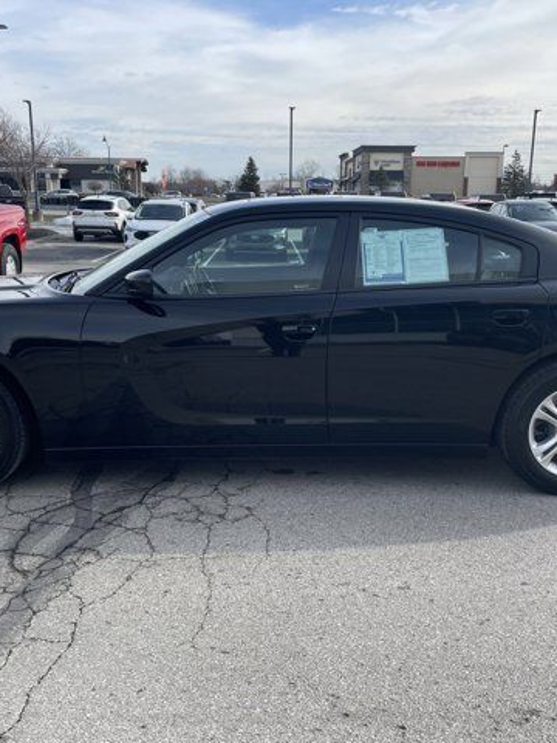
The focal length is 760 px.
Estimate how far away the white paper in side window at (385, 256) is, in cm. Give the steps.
Edge pixels: (376, 228), (376, 285)
Actual size ≈ 31.0 cm
Apparent size = 285 - 228 = 57 px
Depth = focal length * actual size / apparent size = 760 * 31.0 / 57 = 413.3 cm
